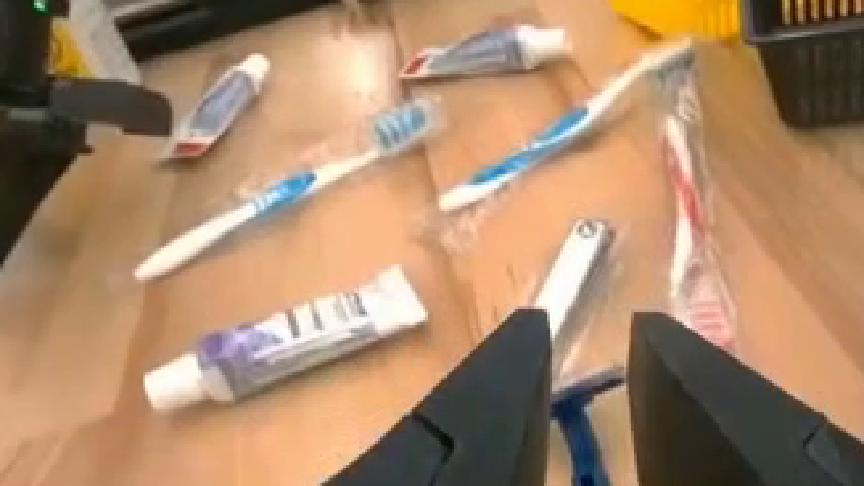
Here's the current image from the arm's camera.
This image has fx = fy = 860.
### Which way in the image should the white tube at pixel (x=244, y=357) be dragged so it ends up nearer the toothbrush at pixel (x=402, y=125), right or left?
Right.

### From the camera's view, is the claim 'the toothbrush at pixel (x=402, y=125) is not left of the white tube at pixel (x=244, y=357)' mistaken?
No.

